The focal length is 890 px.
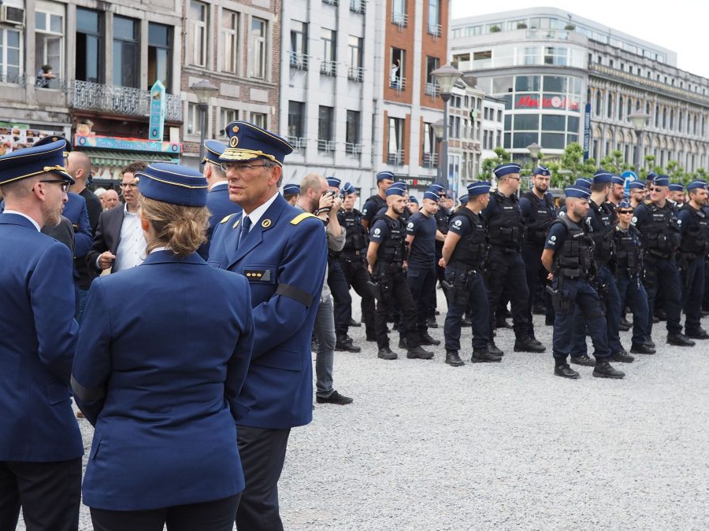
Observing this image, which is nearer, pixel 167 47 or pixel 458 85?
pixel 167 47

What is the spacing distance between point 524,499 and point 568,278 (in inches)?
191

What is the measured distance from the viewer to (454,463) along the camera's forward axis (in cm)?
656

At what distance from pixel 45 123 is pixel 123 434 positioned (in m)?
25.9

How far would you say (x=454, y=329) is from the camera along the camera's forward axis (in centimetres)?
1085

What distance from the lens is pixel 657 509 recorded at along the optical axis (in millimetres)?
5652

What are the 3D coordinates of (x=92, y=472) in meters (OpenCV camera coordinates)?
(-0.83, 0.65, 2.83)

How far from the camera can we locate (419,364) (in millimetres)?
10805

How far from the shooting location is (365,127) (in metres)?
42.1

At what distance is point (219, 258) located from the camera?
4.12 metres

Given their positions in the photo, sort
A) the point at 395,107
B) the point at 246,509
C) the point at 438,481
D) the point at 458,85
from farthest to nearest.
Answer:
the point at 458,85
the point at 395,107
the point at 438,481
the point at 246,509

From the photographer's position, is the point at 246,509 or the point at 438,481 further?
the point at 438,481

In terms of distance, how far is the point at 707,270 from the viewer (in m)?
14.3

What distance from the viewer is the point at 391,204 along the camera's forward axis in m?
12.1

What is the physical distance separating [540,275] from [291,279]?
11532 mm

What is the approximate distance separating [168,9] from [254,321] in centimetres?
2967

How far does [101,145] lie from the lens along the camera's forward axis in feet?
90.7

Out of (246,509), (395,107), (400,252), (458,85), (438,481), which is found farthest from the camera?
(458,85)

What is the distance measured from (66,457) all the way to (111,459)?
2.28 ft

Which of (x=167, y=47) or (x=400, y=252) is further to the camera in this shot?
(x=167, y=47)

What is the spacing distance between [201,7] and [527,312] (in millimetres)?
24868

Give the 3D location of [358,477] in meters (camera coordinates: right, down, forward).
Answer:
(0.03, 1.46, 6.17)

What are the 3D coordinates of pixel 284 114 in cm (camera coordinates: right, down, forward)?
(-293, -636, 3760)
